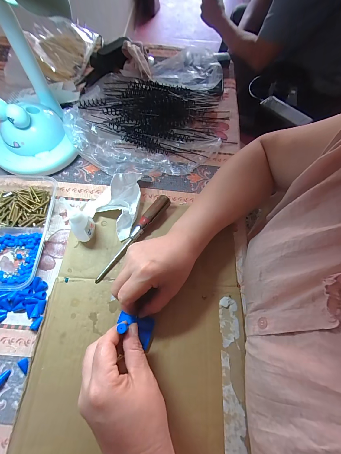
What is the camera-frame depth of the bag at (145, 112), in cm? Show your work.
Opposite edges: (63, 119), (229, 119)
Physical size parallel to the image plane ~ 31.4 cm
Size in the image = 229 - 63 = 166 px
Focal length ~ 220 px
Distance from the camera = focal length * physical size / size in the image = 220 * 31.4 / 166 = 41.6 cm
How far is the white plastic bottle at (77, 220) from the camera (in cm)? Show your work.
Opposite edges: (61, 198), (88, 241)
Physical size parallel to the image plane ~ 6.8 cm
Size in the image = sqrt((88 - 61)**2 + (241 - 198)**2) = 51 px
Distance from the camera = focal length * physical size / size in the image = 220 * 6.8 / 51 = 29.3 cm
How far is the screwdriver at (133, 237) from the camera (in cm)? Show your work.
Opposite edges: (169, 199), (94, 282)
Physical size parallel to the image plane ~ 16.0 cm
Size in the image = sqrt((169 - 94)**2 + (282 - 199)**2) = 112 px
Distance from the camera = focal length * physical size / size in the image = 220 * 16.0 / 112 = 31.4 cm
